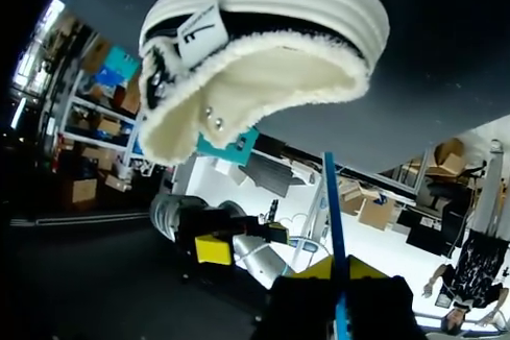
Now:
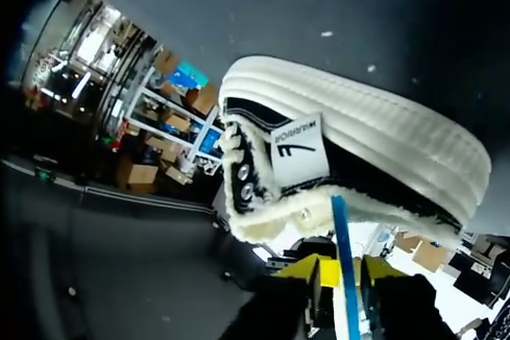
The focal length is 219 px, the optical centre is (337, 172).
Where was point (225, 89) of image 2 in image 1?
[145, 26]
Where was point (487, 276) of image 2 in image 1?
[438, 229]
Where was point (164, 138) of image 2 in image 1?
[98, 146]
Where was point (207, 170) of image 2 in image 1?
[143, 172]
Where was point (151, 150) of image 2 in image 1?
[88, 162]
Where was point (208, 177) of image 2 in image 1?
[145, 179]
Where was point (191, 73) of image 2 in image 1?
[117, 67]
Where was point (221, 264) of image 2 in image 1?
[177, 268]
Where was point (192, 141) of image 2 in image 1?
[125, 143]
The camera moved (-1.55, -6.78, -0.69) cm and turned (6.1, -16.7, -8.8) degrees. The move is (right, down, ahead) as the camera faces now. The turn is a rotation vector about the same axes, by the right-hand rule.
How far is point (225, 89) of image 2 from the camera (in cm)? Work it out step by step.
Match in image 1: (145, 26)
Lens distortion: too large to triangulate
Estimated depth ≈ 17.0 cm
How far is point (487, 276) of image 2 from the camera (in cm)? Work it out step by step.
Match in image 1: (438, 229)
Lens distortion: too large to triangulate
Estimated depth ≈ 224.1 cm
